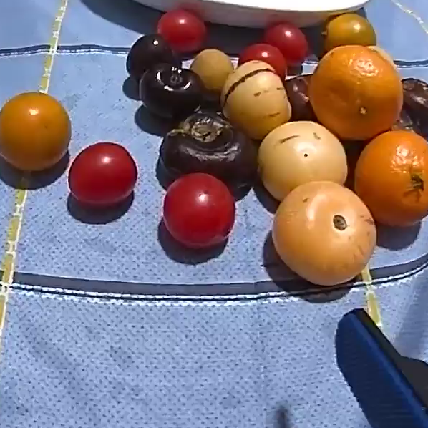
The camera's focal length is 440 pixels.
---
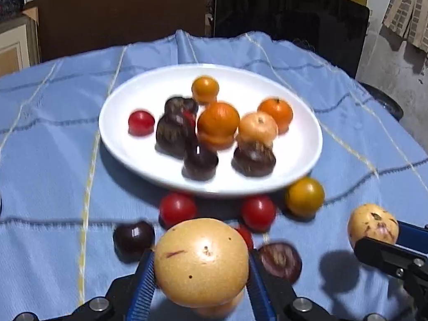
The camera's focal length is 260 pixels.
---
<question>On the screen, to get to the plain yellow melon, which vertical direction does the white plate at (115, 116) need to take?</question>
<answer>Down.</answer>
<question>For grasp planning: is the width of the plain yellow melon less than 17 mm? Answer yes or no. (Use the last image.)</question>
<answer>No.</answer>
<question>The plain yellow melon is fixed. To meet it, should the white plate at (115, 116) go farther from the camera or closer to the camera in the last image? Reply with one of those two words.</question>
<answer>Closer.</answer>
